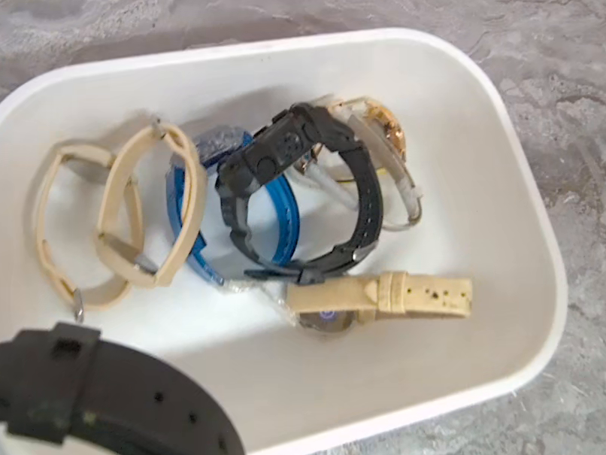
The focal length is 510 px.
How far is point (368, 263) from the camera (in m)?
0.276
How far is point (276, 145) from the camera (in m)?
0.213
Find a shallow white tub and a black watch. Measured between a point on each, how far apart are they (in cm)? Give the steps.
Shallow white tub: at (281, 380), depth ~ 24.9 cm
Black watch: at (301, 125), depth ~ 21.6 cm
Gap across the image ~ 11.1 cm
Depth gap = 24.9 - 21.6 = 3.3 cm
Straight-line distance = sqrt(gap across the image**2 + depth gap**2) = sqrt(11.1**2 + 3.3**2) = 11.6 cm
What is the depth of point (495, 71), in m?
0.328
